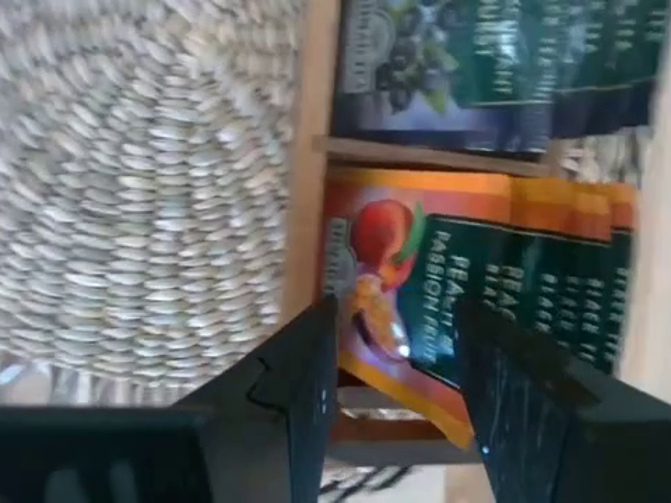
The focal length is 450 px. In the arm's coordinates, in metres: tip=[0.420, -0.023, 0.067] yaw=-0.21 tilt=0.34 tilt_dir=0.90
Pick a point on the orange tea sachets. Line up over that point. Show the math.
Orange tea sachets: pixel (470, 302)
Spot straight below the gripper: (389, 319)
Gap right in the image ≈ 0.014 m
Gap up in the image ≈ 0.008 m
Image right, in the arm's axes = (cos(yaw), sin(yaw)) = (cos(-0.21), sin(-0.21)) = (0.978, -0.208)
Image up, in the arm's axes = (-sin(yaw), cos(yaw)) = (0.208, 0.978)
Move = gap right * image right + gap up * image up = 0.014 * (0.978, -0.208) + 0.008 * (0.208, 0.978) = (0.015, 0.005) m
New position = tip + move = (0.420, -0.023) + (0.015, 0.005) = (0.435, -0.018) m
Distance to move = sqrt(0.015^2 + 0.005^2) = 0.016 m
Already lined up (within 0.02 m)? 0.016 < 0.02, so yes
